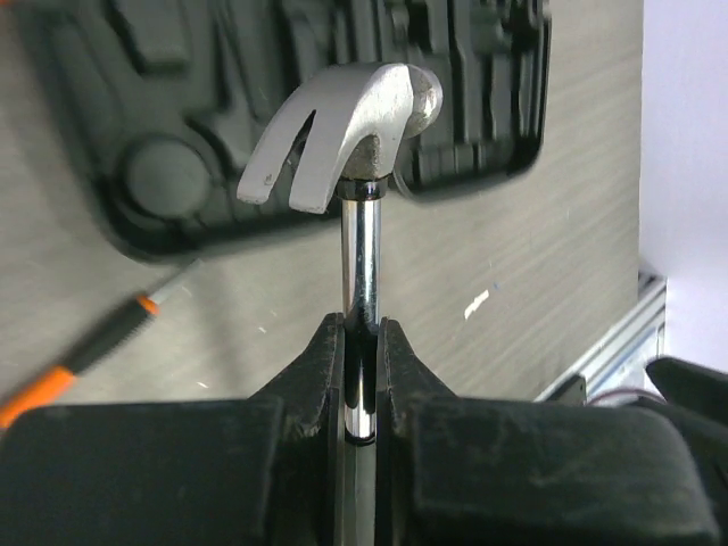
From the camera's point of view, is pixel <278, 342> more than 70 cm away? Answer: no
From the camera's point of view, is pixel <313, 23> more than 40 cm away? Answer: no
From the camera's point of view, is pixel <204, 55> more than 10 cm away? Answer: yes
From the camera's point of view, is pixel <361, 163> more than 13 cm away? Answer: no
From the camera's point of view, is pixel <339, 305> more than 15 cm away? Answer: yes
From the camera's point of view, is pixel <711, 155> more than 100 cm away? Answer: no
